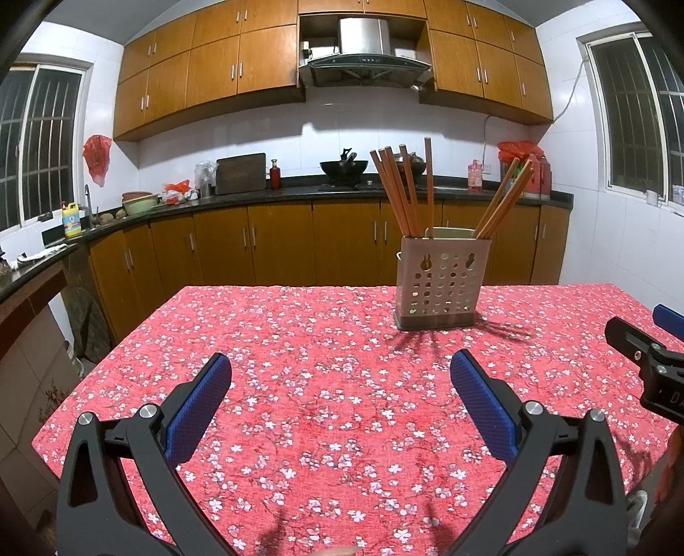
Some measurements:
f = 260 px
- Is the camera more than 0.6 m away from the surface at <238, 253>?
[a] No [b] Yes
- b
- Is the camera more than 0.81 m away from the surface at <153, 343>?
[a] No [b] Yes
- a
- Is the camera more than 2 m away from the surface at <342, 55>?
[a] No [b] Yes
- a
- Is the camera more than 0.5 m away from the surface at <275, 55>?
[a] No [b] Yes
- b
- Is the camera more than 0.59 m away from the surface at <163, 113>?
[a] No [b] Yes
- b
